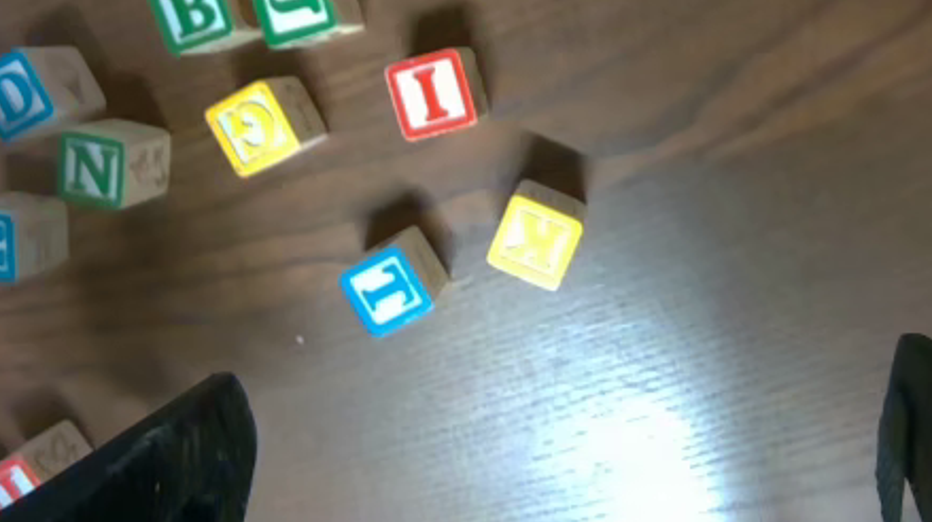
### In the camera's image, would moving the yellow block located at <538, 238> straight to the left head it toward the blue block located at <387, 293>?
Yes.

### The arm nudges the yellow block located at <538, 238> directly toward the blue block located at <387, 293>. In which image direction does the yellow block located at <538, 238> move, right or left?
Left.

